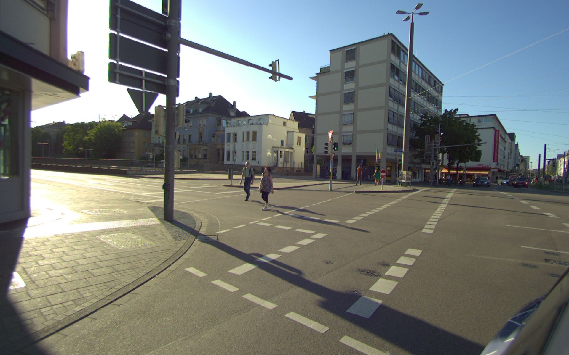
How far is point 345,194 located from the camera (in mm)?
16619

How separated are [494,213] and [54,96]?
582 inches

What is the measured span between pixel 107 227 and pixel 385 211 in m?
8.62

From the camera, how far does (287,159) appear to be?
60630mm

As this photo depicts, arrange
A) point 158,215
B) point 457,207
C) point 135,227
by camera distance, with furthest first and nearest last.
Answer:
point 457,207 → point 158,215 → point 135,227

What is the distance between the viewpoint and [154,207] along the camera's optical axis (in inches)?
420

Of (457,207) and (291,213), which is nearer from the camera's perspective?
(291,213)

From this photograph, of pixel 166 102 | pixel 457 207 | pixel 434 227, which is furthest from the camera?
pixel 457 207

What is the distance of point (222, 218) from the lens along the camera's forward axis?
8973 millimetres

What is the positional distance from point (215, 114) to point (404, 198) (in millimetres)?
60468

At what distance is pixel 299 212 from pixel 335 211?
4.52 feet

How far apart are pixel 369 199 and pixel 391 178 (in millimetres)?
30851

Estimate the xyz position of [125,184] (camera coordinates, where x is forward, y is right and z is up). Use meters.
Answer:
(20.61, -10.86, -0.72)

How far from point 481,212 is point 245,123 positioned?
50.2m

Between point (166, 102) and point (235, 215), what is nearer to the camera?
point (166, 102)

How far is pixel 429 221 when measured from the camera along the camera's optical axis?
880 centimetres

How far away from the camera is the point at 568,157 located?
3451 centimetres

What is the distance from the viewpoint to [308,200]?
13531mm

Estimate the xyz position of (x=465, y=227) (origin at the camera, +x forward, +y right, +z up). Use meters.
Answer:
(8.08, 5.08, -1.41)

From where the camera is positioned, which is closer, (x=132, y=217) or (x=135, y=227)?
(x=135, y=227)

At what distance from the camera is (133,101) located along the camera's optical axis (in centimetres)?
782

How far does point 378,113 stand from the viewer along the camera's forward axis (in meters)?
40.8

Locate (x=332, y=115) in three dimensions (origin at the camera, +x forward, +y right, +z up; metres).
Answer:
(45.61, 8.05, 8.71)
